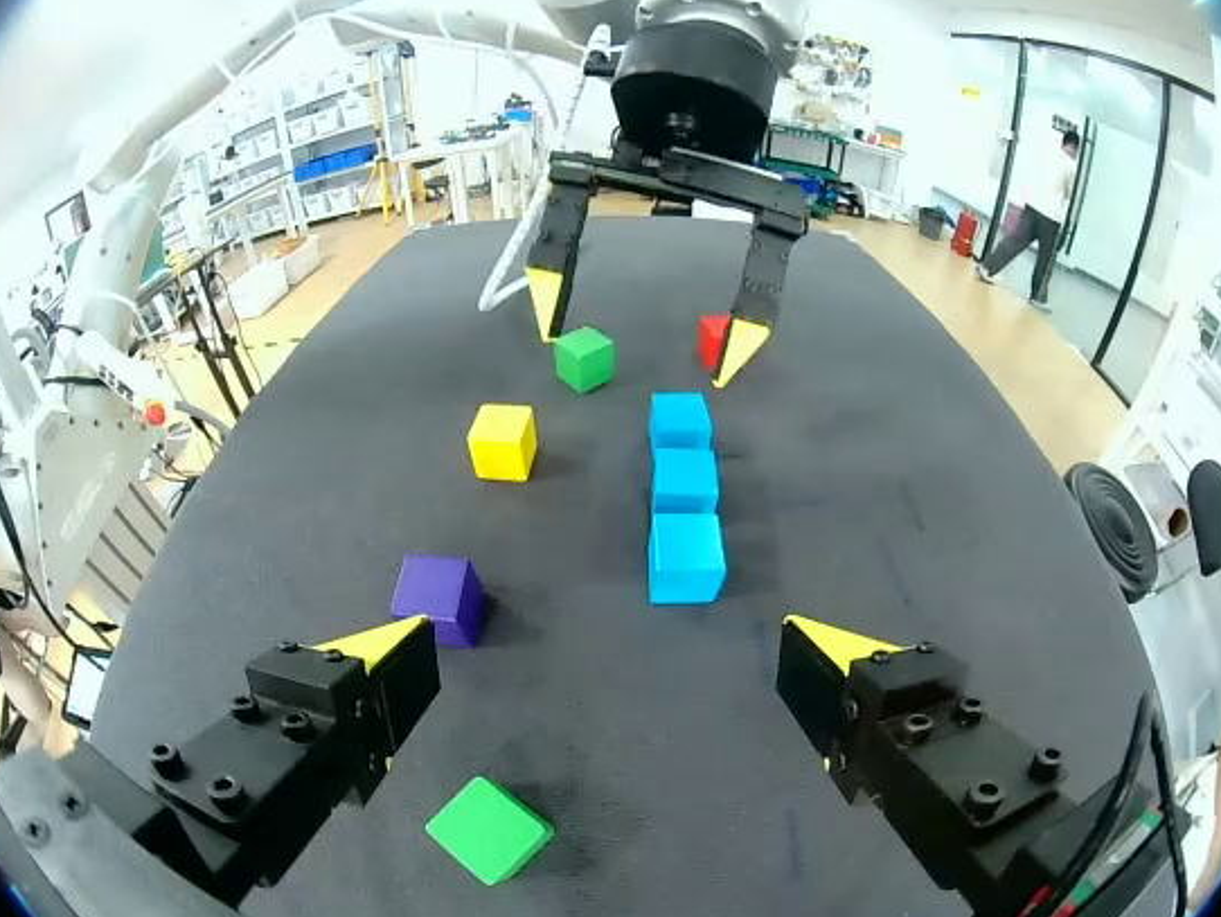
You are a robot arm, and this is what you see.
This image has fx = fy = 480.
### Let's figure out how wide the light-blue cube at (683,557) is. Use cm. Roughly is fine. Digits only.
3

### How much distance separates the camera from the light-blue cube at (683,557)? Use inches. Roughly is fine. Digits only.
8

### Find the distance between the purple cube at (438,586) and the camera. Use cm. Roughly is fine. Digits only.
18

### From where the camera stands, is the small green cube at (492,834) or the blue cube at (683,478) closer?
small green cube

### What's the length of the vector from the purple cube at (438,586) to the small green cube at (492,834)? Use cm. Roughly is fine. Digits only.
10

